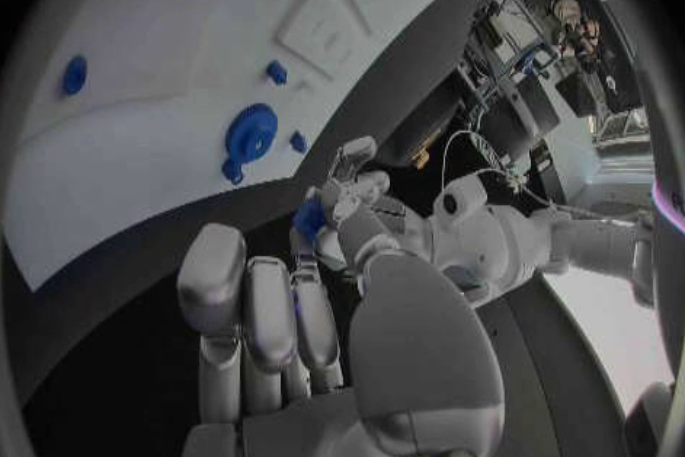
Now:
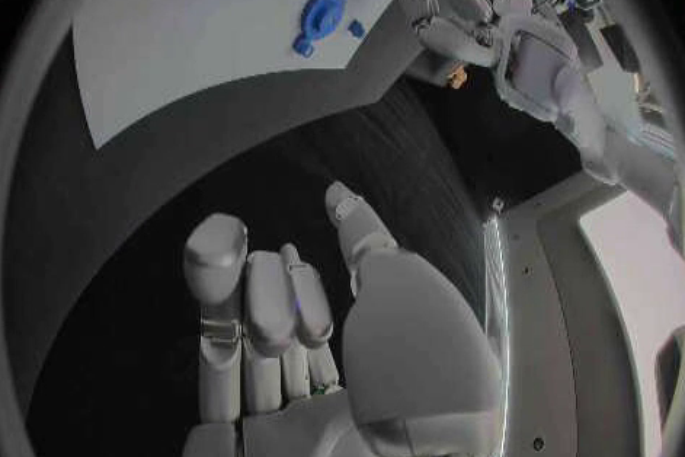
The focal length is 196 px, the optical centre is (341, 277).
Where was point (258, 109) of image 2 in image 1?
[195, 229]
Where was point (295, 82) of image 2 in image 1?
[236, 197]
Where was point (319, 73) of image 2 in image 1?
[263, 185]
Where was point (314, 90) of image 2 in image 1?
[261, 200]
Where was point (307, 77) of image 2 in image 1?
[249, 191]
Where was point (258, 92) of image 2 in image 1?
[192, 215]
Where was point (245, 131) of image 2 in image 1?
[184, 249]
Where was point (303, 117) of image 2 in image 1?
[252, 223]
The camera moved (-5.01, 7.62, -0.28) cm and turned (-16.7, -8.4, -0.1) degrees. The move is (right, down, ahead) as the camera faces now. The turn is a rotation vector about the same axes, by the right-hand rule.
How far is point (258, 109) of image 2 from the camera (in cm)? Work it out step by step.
In image 1: (195, 229)
Lens distortion: too large to triangulate
Estimated depth ≈ 23.6 cm
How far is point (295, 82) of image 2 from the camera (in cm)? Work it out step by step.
In image 1: (236, 197)
Lens distortion: too large to triangulate
Estimated depth ≈ 24.8 cm
